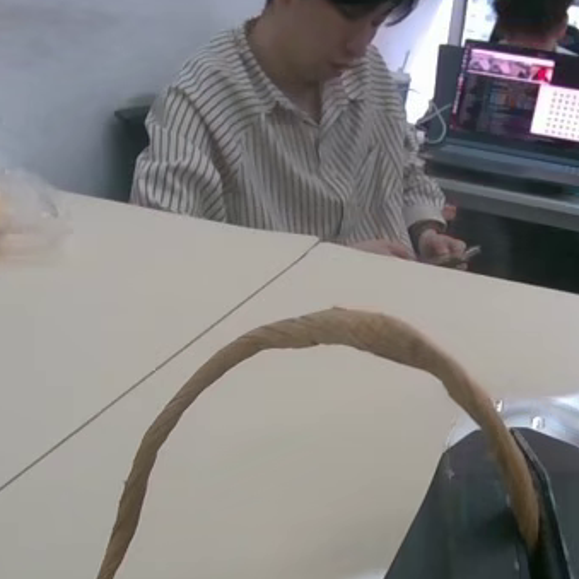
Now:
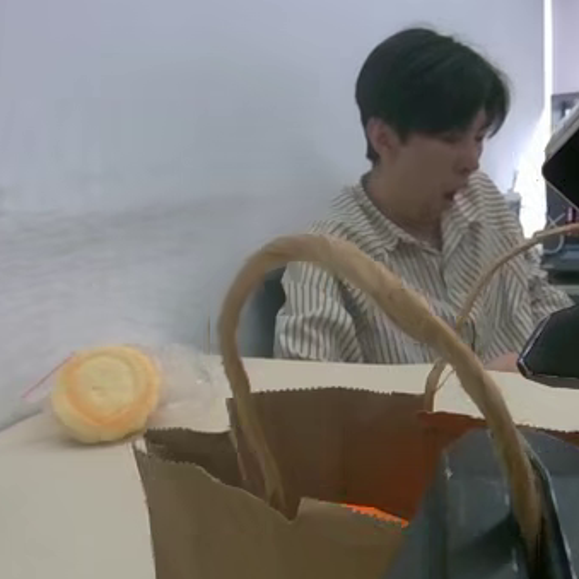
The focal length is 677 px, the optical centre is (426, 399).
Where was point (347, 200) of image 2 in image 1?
[226, 45]
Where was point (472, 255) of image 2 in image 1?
[350, 133]
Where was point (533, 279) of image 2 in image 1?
[409, 167]
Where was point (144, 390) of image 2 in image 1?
out of view
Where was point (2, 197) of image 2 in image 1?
out of view
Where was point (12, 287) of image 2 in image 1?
out of view
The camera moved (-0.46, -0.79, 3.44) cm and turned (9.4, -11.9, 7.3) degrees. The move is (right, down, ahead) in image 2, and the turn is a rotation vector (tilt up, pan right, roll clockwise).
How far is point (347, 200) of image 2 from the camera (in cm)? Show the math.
In image 1: (226, 45)
Lens distortion: small
Corrected for the turn = (226, 45) rotated by (-9.4, 11.9, -7.3) degrees = (348, 204)
Shift in y = 204 - 200 = 4 px, too small to triangulate
Estimated depth ≈ 97.6 cm
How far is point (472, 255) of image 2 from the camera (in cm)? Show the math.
In image 1: (350, 133)
Lens distortion: small
Corrected for the turn = (350, 133) rotated by (-9.4, 11.9, -7.3) degrees = (467, 258)
Shift in x = 467 - 472 = -5 px, too small to triangulate
Estimated depth ≈ 101.9 cm
